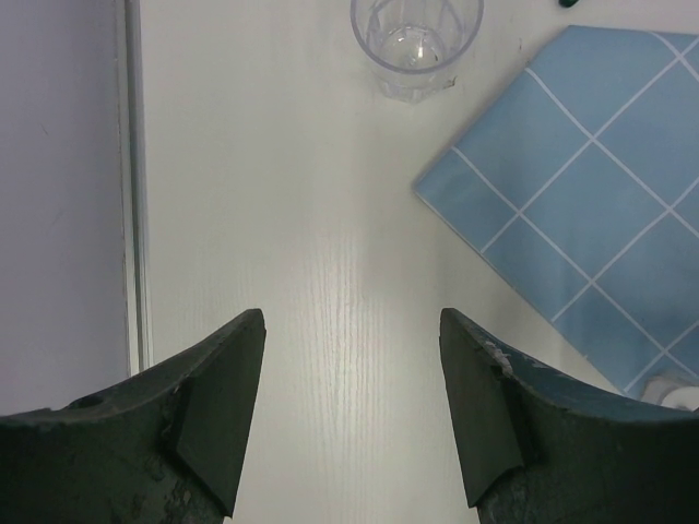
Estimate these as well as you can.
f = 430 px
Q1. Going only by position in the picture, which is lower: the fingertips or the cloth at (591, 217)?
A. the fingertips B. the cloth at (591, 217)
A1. A. the fingertips

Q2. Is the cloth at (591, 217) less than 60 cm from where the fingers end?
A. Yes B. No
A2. A. Yes

